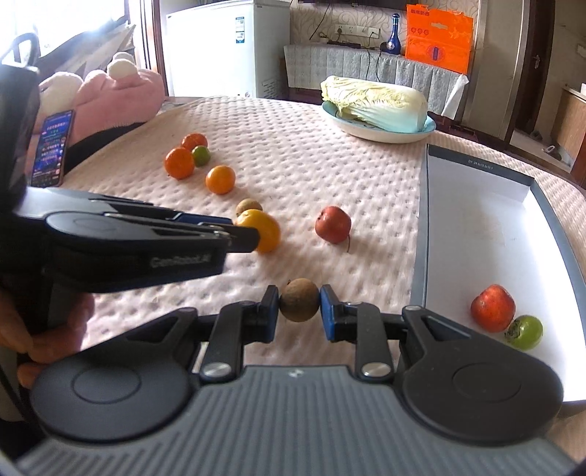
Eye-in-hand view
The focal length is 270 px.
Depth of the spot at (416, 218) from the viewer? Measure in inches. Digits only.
10.5
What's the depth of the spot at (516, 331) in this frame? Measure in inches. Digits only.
5.4
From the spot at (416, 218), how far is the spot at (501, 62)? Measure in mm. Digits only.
2056
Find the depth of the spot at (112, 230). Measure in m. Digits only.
0.085
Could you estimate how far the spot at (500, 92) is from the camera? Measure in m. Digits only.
1.413
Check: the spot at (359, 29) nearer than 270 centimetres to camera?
yes
